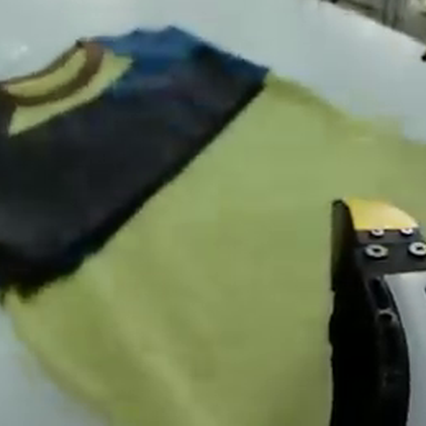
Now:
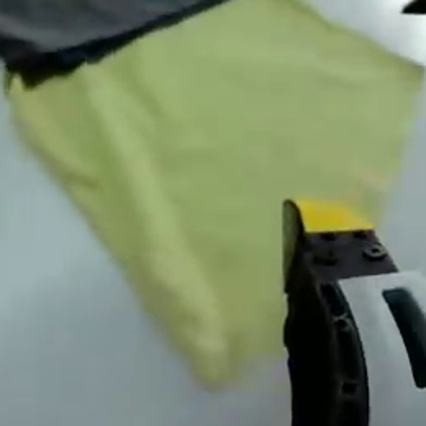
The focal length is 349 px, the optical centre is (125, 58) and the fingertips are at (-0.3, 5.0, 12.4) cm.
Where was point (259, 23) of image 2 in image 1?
[274, 139]
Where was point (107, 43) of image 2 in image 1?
[110, 224]
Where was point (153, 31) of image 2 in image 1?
[160, 188]
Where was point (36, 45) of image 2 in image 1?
[26, 249]
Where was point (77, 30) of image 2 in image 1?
[69, 204]
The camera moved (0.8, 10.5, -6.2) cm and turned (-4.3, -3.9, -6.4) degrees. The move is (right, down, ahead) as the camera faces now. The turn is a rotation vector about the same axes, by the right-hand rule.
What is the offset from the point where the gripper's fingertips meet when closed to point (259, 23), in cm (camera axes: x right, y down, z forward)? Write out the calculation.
Match in image 1: (274, 139)
Lens distortion: too large to triangulate
Depth by eye ≈ 33.3 cm
Right of the camera ≈ 13.5 cm
Down from the camera ≈ -3.5 cm
From the fingertips = (right, down, depth) - fingertips = (13.5, -3.5, 33.3) - (-0.3, 5.0, 12.4) = (13.8, -8.5, 20.9) cm
Between the fingers? no
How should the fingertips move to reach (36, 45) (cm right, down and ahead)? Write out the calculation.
Match in image 1: (26, 249)
Lens distortion: too large to triangulate
Depth by eye ≈ 27.0 cm
Right of the camera ≈ -7.1 cm
Down from the camera ≈ -1.1 cm
From the fingertips = (right, down, depth) - fingertips = (-7.1, -1.1, 27.0) - (-0.3, 5.0, 12.4) = (-6.8, -6.1, 14.6) cm
Between the fingers? no
